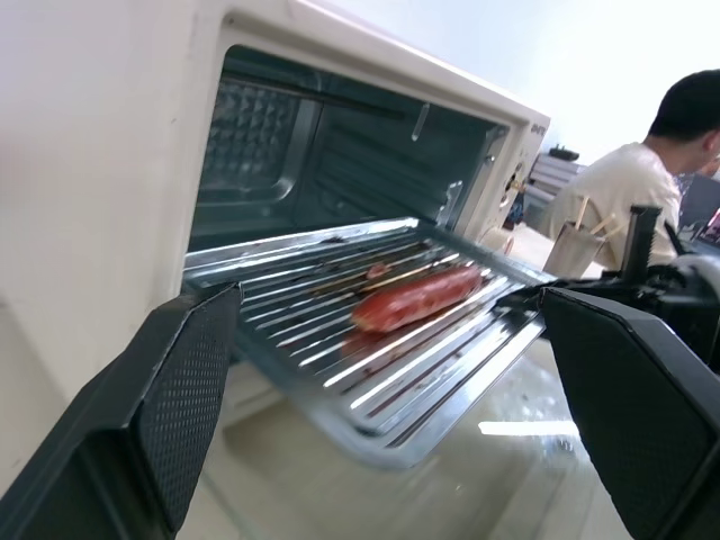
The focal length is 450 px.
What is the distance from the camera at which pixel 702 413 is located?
5.9 centimetres

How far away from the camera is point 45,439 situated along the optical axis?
0.06 metres

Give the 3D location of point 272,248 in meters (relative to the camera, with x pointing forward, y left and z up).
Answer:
(0.309, 0.060, 0.017)

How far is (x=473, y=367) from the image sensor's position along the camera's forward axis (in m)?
0.23

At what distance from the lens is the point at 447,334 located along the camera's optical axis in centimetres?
25.9

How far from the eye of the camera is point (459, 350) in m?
0.24

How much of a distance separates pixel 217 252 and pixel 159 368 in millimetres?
225

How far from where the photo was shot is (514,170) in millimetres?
379

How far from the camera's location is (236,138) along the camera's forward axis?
1.381 ft

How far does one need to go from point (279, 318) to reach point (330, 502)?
0.312 ft

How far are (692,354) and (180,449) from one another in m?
0.08

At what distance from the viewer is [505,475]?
27.1 centimetres

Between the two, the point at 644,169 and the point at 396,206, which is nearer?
the point at 396,206

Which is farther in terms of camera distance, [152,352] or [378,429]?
[378,429]

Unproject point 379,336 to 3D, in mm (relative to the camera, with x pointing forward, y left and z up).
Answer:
(244, -11, -35)

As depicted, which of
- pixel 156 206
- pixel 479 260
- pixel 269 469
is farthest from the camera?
pixel 479 260

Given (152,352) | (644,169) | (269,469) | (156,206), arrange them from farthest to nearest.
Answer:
(644,169) → (269,469) → (156,206) → (152,352)

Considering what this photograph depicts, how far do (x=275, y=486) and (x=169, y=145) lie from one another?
0.16 m

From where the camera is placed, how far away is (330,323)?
245 millimetres

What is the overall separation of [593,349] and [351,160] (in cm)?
39.8

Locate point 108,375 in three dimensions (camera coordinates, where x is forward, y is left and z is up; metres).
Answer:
(0.064, 0.037, -0.015)

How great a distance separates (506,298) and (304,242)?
15.1cm
